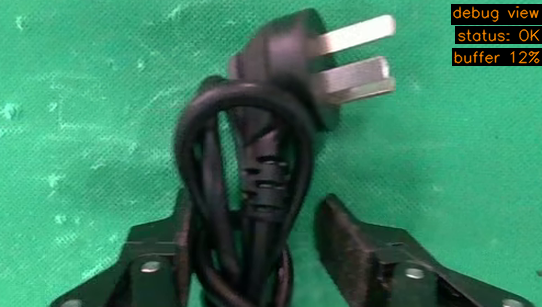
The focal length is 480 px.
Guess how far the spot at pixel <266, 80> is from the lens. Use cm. I'd say 13.2 cm.
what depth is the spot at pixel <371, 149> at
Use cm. About 16.7 cm from the camera.
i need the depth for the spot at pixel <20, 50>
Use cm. 15.8 cm.
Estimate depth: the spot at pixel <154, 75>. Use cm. It's about 16.1 cm away.
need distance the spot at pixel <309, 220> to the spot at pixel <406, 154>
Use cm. Estimated: 4.0 cm.
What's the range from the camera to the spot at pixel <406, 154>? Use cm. The camera is 16.8 cm from the spot at pixel <406, 154>.
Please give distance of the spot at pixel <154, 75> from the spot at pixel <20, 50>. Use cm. 4.6 cm
